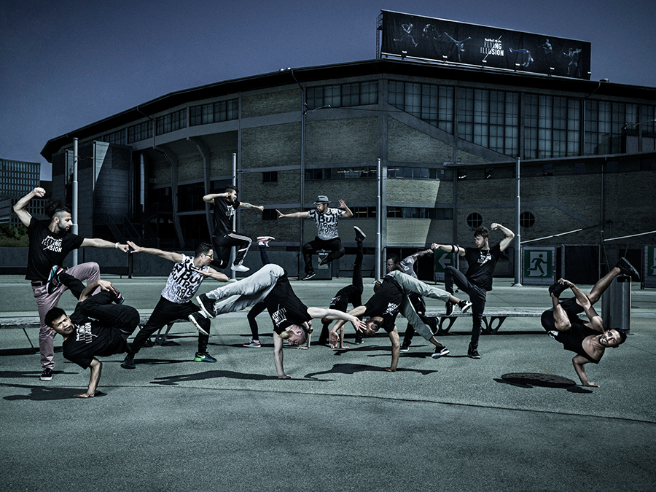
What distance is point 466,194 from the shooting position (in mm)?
44031

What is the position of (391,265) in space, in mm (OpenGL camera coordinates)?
(1188, -367, -9398)

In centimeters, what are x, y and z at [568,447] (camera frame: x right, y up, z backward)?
(248, -208, -521)

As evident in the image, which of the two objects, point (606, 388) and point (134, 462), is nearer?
point (134, 462)

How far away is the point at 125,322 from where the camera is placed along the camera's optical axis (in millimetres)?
7320

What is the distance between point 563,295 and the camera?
2377 cm

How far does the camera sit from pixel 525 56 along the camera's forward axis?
47781 mm

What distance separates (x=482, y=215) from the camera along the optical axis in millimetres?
43750

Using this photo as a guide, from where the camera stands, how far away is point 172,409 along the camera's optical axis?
6.44 metres

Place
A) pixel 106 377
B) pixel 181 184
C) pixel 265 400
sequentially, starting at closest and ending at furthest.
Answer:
pixel 265 400 → pixel 106 377 → pixel 181 184

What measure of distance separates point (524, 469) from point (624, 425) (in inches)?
84.4

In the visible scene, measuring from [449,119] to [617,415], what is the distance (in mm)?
40637

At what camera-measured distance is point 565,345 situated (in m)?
7.68

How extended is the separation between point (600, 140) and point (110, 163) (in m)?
50.3

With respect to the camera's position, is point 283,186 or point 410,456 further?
point 283,186

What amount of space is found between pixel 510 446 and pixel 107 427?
4.40 meters

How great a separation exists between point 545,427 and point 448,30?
152 feet

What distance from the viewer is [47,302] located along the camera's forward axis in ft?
25.8

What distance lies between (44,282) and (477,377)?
7096 mm

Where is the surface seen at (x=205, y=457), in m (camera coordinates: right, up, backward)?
(-1.17, -2.02, -4.82)

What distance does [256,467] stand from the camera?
15.1ft

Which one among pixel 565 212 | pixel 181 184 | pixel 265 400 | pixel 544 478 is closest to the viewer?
pixel 544 478

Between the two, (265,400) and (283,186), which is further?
(283,186)
